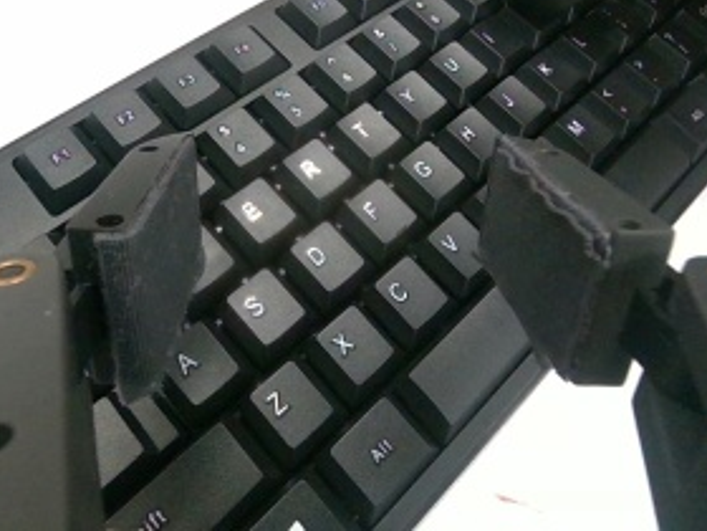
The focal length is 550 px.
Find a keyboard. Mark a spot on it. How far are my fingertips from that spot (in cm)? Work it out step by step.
Where the fingertips would meet: at (330, 203), depth ~ 10.8 cm
Keyboard: at (642, 82), depth ~ 16.8 cm
Ahead = object depth - fingertip depth = 16.8 - 10.8 = 6.0 cm
Right of the fingertips ~ 9.9 cm
Down from the fingertips ~ -4.0 cm
Straight-line distance = sqrt(ahead**2 + right**2 + down**2) = sqrt(6.0**2 + 9.9**2 + (-4.0)**2) = 12.2 cm
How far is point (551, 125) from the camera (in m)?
0.16
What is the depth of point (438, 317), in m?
0.13
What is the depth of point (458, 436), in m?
0.12
